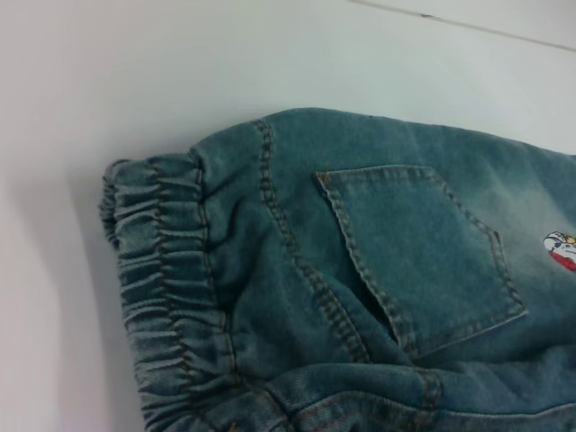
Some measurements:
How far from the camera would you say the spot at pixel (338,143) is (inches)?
13.0 in from the camera.
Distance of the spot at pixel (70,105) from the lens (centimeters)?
25.6 cm or so.
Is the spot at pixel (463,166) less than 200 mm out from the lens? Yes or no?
no
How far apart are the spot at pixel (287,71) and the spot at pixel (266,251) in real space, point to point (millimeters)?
147 mm
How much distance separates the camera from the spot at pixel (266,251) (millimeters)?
It's 255 mm away.
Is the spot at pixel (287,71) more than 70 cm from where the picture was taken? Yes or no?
no
